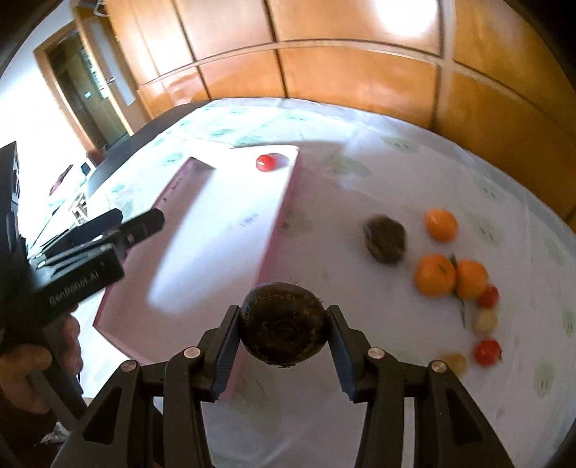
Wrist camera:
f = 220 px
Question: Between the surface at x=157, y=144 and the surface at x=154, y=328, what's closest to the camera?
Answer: It looks like the surface at x=154, y=328 is nearer.

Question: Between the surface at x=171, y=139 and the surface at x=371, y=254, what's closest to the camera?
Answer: It looks like the surface at x=371, y=254 is nearer.

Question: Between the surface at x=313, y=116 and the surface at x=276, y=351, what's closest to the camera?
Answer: It looks like the surface at x=276, y=351 is nearer.

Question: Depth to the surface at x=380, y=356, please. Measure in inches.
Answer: Roughly 2.8 in.

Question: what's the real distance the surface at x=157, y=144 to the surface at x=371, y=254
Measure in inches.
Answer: Around 23.5 in.

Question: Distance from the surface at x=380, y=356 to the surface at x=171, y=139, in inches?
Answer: ~24.2 in

